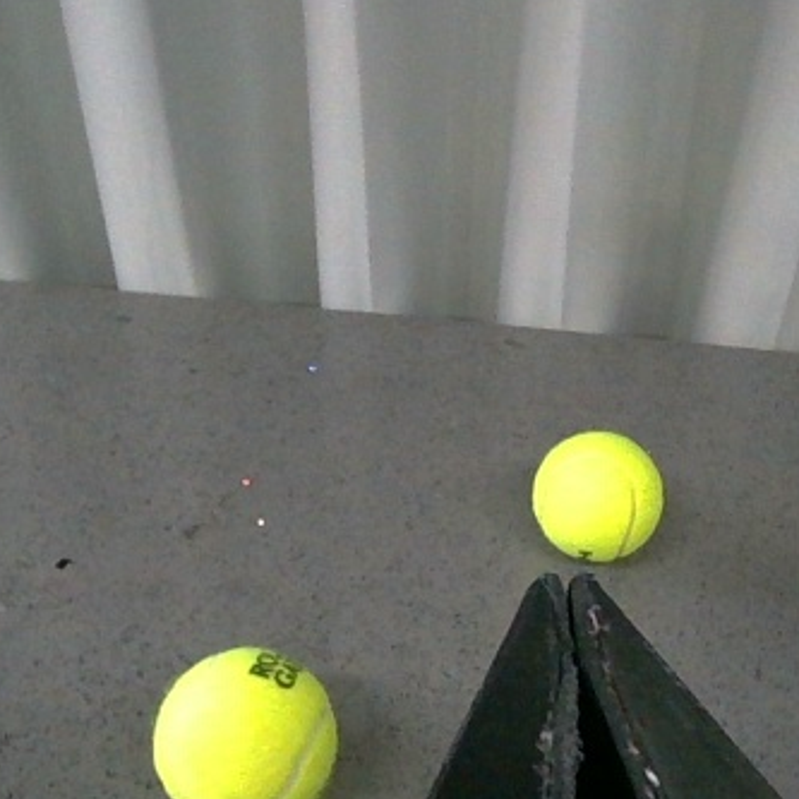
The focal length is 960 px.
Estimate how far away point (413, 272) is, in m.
0.69
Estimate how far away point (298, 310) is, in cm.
70.9
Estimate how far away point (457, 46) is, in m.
0.60
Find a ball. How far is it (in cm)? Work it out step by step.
Pixel: (248, 735)
Edges: (157, 770), (333, 712)
Apparent span = sqrt((333 - 157)^2 + (770 - 712)^2) = 185 px
Actual span ≈ 6.5 cm
Depth = focal length * actual span / apparent span = 960 * 6.5 / 185 = 33.7 cm
